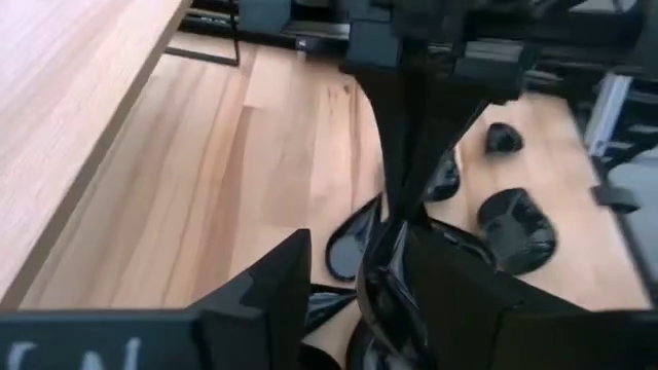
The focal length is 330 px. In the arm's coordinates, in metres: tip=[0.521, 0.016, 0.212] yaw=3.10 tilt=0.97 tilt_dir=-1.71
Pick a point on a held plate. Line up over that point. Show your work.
Held plate: pixel (382, 293)
Where the gripper would land: (312, 348)
Error right in the image ≈ 0.017 m
Error up in the image ≈ -0.003 m
Image right, in the arm's axes = (cos(yaw), sin(yaw)) = (cos(3.10), sin(3.10)) = (-0.999, 0.042)
Image up, in the arm's axes = (-sin(yaw), cos(yaw)) = (-0.042, -0.999)
Move = error right × image right + error up × image up = 0.017 × (-0.999, 0.042) + (-0.003) × (-0.042, -0.999) = (-0.017, 0.004) m
Goal = tip + move = (0.521, 0.016) + (-0.017, 0.004) = (0.504, 0.020) m
Length of the move = √((-0.017)² + 0.004²) = 0.017 m
Already lined up (within 0.02 m)? 0.017 < 0.02, so yes
